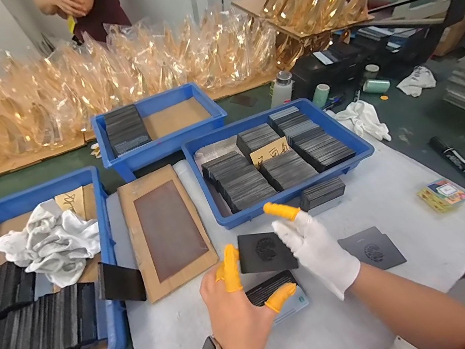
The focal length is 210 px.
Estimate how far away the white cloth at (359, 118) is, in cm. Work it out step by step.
Endpoints: (346, 107), (391, 139)
Physical size: about 15.3 cm
Apparent size = sqrt((391 - 346)^2 + (139 - 107)^2) = 55 px
Depth = focal length * physical size / apparent size = 210 * 15.3 / 55 = 58.4 cm
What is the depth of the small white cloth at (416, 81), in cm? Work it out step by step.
Endpoints: (431, 71), (407, 95)
Physical size: about 11.4 cm
Apparent size = sqrt((431 - 407)^2 + (95 - 71)^2) = 34 px
Depth = focal length * physical size / apparent size = 210 * 11.4 / 34 = 70.4 cm
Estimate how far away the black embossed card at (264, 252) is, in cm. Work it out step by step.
Endpoints: (239, 264), (297, 259)
Physical size: about 8.5 cm
Apparent size = sqrt((297 - 239)^2 + (264 - 259)^2) = 58 px
Depth = focal length * physical size / apparent size = 210 * 8.5 / 58 = 30.8 cm
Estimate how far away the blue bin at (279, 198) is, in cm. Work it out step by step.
Endpoints: (213, 216), (368, 142)
Physical size: about 40.8 cm
Apparent size = sqrt((368 - 213)^2 + (216 - 142)^2) = 172 px
Depth = focal length * physical size / apparent size = 210 * 40.8 / 172 = 49.8 cm
